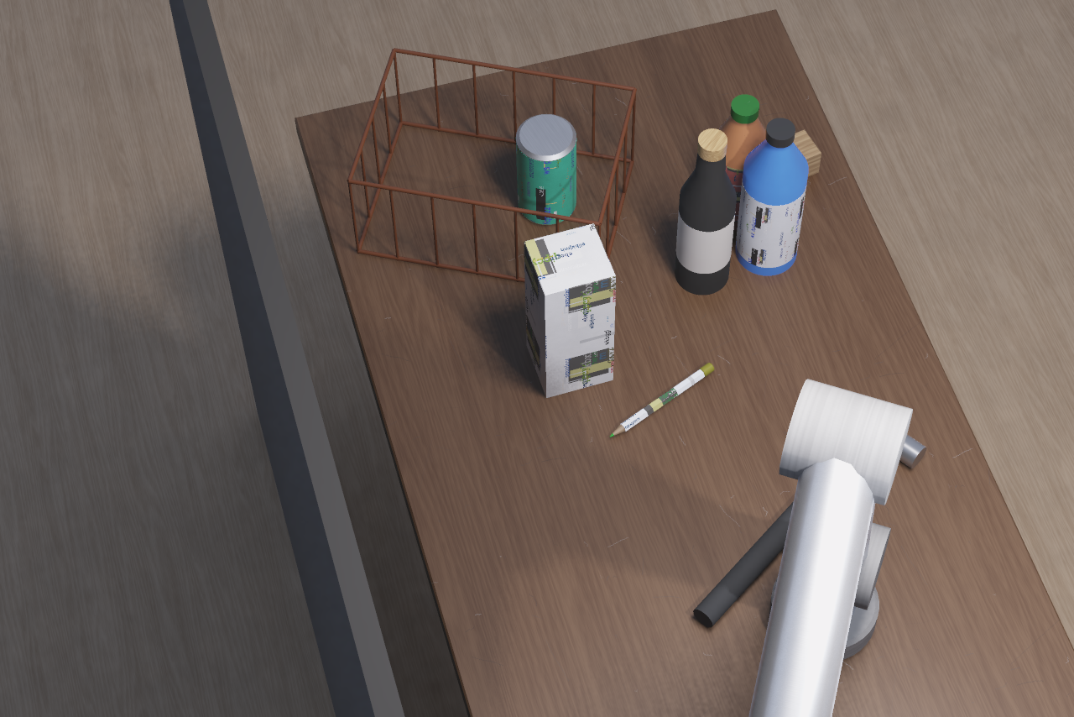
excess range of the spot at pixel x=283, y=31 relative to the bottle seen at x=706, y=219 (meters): 1.14
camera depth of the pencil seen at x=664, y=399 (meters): 2.39
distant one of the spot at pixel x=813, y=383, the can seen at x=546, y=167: can seen at x=546, y=167
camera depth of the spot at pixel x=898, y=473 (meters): 2.34
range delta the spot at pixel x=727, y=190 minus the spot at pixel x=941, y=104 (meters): -1.06
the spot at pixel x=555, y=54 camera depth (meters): 3.47
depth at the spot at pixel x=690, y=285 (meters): 2.46
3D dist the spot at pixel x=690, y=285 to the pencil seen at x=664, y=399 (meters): 0.15
